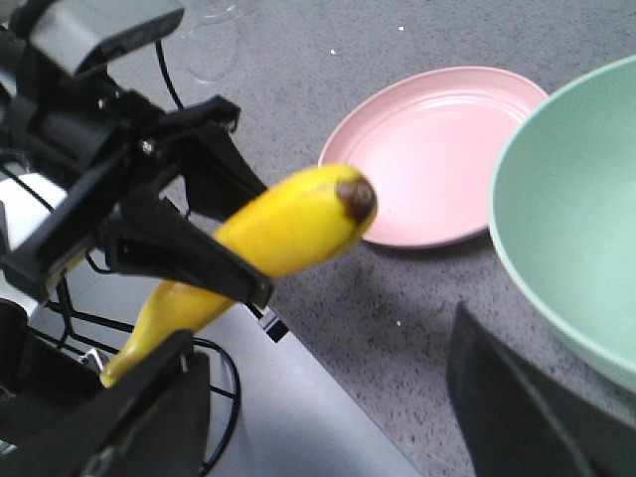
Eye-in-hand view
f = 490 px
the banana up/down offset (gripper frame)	Up 0.01 m.
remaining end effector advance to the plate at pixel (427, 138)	0.34 m.
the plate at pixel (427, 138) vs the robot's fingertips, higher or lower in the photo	Higher.
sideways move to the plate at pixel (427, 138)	Right 0.10 m.
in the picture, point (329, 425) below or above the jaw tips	Below.
